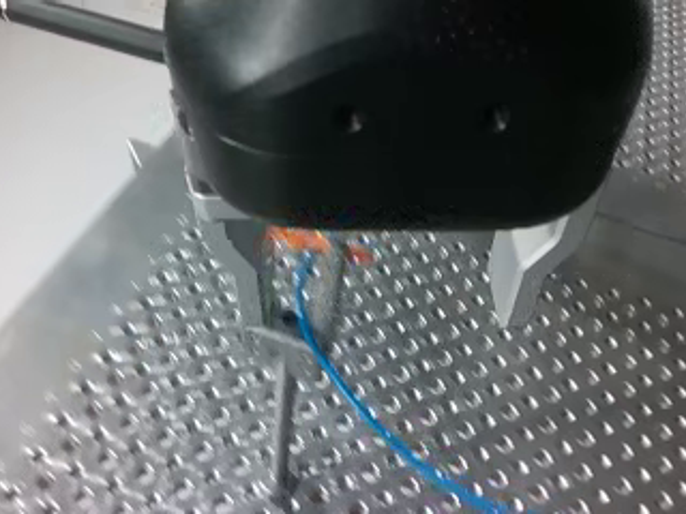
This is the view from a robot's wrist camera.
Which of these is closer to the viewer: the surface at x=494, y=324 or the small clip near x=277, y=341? the small clip near x=277, y=341
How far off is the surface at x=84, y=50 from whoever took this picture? 627 mm
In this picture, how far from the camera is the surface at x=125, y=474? 305 mm
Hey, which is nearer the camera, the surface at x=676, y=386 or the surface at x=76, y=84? the surface at x=676, y=386
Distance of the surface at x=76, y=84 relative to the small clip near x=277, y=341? 467 mm
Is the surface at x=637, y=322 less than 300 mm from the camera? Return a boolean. false
